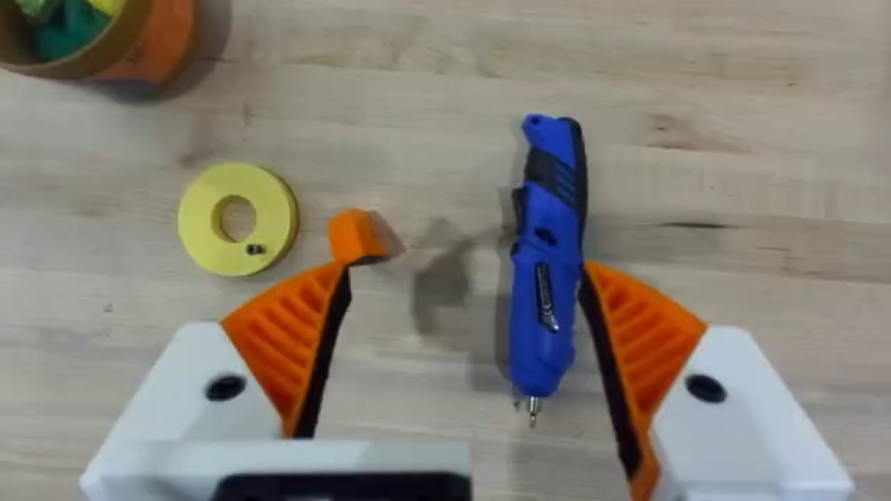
I'm curious how wide the yellow disc is. Use centimeters.
Answer: 9.3 centimetres
camera to the yellow disc distance pls
Use centimeters.
Answer: 39.5 centimetres
At what distance from the camera does the bucket appear in centimeters?
Answer: 34.8 centimetres
What's the depth to the blue screwdriver in centimeters?
Answer: 36.4 centimetres
